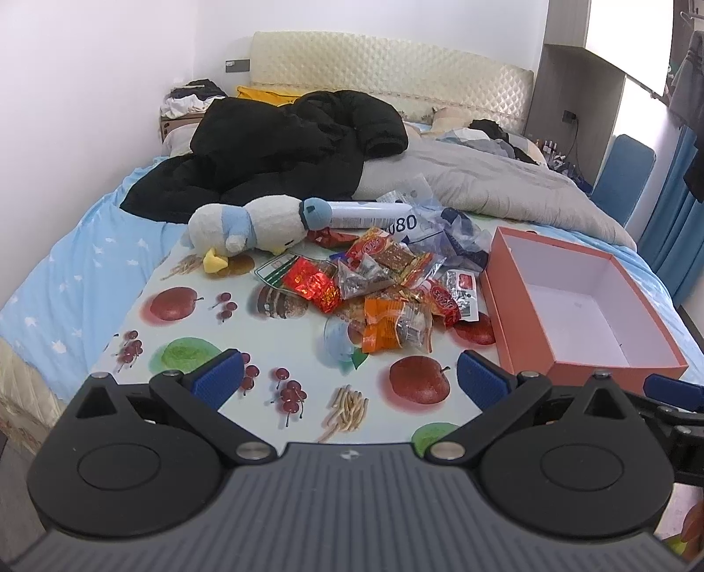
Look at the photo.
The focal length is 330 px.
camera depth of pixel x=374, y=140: 33.2 inches
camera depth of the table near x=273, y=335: 18.6 inches
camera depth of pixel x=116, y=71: 40.1 inches
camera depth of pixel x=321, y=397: 15.5 inches
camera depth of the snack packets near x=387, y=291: 21.8 inches
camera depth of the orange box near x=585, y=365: 11.9 inches
